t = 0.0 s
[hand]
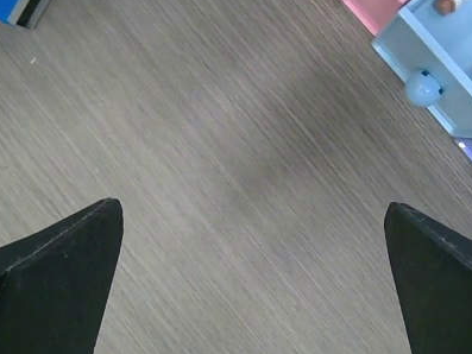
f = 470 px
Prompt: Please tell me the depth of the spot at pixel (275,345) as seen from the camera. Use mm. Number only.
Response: 293

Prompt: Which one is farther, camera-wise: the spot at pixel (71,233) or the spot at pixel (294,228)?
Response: spot at pixel (294,228)

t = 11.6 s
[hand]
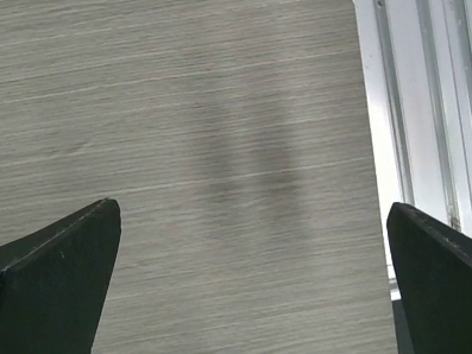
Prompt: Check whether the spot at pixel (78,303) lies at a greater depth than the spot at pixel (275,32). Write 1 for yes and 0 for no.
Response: 0

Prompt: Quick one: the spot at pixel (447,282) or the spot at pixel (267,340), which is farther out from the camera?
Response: spot at pixel (267,340)

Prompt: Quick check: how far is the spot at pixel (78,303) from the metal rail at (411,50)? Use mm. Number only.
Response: 274

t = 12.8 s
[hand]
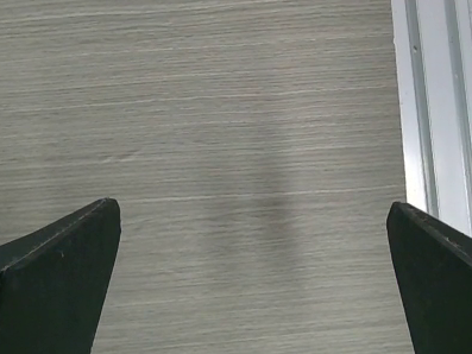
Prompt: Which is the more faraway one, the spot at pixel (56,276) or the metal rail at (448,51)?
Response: metal rail at (448,51)

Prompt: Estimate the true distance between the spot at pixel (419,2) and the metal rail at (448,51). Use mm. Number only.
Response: 43

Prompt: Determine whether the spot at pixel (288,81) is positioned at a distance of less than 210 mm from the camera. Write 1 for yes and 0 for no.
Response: 0

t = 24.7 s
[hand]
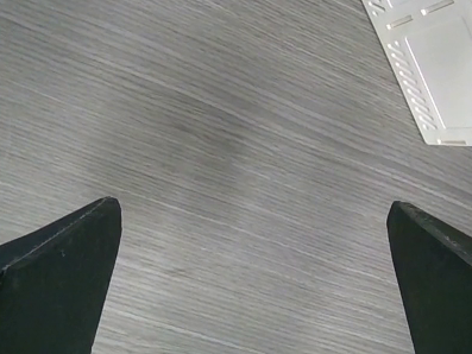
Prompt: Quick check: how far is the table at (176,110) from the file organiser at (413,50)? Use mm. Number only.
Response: 144

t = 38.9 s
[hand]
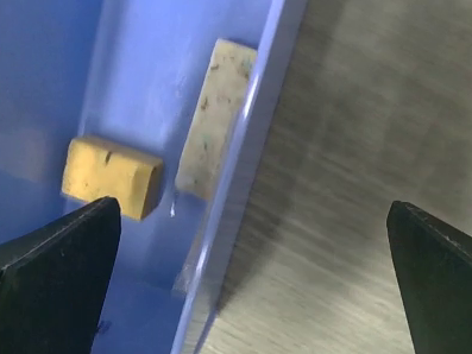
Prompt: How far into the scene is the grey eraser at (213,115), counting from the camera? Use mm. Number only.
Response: 154

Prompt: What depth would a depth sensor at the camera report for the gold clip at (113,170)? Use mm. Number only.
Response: 164

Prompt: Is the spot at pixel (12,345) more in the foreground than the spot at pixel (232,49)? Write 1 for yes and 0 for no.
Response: 1

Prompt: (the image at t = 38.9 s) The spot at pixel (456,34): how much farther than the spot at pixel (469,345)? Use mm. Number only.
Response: 52

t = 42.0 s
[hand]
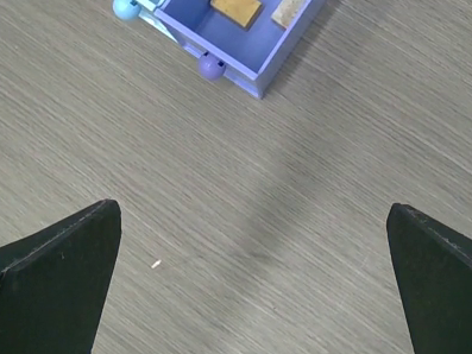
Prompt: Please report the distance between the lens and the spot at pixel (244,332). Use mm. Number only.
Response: 346

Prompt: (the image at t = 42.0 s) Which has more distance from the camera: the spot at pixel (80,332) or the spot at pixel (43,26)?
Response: spot at pixel (43,26)

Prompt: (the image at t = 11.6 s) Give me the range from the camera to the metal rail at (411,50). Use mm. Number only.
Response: 309

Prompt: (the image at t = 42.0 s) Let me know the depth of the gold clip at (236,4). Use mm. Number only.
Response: 333

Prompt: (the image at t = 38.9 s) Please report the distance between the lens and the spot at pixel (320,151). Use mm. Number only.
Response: 164

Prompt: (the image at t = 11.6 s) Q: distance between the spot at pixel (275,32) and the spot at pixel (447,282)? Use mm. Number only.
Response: 226

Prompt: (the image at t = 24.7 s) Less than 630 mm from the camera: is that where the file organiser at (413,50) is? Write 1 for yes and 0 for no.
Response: 1

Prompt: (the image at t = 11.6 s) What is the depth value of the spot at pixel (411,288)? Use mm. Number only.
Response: 126

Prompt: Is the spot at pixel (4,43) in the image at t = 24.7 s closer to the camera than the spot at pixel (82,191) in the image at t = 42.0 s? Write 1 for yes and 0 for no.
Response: 1

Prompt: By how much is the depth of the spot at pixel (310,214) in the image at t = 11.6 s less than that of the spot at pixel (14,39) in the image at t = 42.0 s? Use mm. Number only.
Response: 72

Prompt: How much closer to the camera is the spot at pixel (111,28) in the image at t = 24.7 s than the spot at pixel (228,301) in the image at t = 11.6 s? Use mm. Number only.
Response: 49

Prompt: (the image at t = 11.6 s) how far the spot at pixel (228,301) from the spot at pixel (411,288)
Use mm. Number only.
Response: 197

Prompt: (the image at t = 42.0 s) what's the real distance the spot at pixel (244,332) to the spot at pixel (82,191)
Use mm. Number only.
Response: 162

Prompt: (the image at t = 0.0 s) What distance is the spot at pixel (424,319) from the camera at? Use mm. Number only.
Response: 115

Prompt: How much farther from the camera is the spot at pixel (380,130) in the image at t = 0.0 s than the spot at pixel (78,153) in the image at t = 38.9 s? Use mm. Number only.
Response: 105

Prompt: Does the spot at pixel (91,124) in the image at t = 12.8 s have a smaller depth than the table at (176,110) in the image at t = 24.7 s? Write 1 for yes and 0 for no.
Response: 0

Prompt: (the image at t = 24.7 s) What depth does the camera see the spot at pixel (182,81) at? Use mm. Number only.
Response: 271

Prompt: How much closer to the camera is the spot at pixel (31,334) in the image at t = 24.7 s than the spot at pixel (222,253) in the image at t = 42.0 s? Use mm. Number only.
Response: 252

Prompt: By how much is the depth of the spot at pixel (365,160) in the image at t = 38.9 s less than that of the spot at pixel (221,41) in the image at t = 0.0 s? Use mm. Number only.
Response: 118

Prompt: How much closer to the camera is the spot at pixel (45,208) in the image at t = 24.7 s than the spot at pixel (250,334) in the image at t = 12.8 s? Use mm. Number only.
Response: 54

